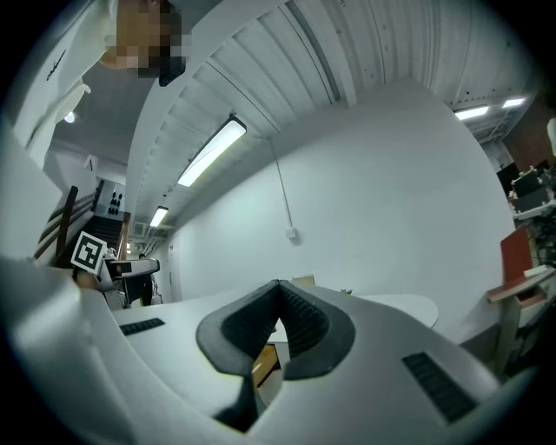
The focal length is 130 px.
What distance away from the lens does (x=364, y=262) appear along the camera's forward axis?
0.82m

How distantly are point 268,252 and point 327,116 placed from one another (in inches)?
62.59

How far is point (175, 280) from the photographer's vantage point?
2.64 m

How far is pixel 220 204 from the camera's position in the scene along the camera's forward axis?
1.92m

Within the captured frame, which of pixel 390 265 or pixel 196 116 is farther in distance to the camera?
pixel 196 116

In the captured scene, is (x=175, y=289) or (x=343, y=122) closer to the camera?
(x=343, y=122)

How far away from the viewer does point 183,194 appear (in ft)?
7.55

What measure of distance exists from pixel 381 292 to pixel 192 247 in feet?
9.53

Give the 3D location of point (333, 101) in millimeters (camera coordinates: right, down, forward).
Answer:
(597, -1345, 1158)

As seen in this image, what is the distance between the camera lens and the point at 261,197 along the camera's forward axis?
57.60 inches

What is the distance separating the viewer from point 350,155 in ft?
3.30

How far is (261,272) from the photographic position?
50.44 inches

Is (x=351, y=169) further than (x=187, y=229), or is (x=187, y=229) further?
(x=187, y=229)

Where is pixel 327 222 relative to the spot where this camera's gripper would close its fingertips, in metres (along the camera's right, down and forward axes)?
(0.378, -0.019, 0.923)

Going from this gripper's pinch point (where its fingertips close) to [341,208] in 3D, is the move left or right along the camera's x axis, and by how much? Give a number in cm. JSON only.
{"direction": "right", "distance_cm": 48.6}

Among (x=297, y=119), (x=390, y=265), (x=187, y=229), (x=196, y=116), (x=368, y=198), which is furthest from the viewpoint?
(x=187, y=229)

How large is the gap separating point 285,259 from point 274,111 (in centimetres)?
159.3

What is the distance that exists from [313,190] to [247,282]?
120.3 centimetres

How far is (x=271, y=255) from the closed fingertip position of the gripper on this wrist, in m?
1.20

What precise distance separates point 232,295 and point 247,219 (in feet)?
3.25

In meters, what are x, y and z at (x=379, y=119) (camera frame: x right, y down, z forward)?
(0.920, -0.925, 0.886)

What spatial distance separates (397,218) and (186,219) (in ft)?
11.81

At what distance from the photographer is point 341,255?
0.92m

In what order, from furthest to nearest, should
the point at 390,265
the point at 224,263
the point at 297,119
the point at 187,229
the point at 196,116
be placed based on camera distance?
the point at 187,229
the point at 224,263
the point at 297,119
the point at 196,116
the point at 390,265

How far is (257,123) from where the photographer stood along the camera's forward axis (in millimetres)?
1366

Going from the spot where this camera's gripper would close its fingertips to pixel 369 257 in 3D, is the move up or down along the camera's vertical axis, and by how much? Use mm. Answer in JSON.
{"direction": "down", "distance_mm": 231}

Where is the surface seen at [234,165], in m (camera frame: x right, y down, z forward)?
(-0.742, -0.823, 1.921)
